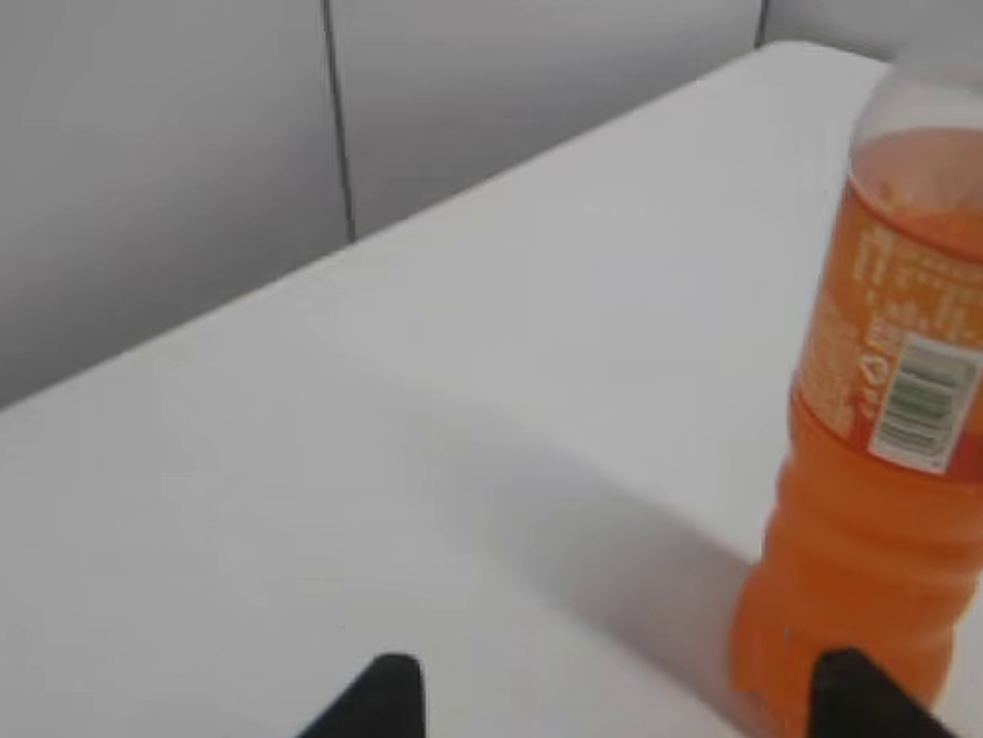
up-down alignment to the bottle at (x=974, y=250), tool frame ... Up 4.1 cm
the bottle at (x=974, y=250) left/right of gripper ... Right
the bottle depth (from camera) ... 18.0 cm
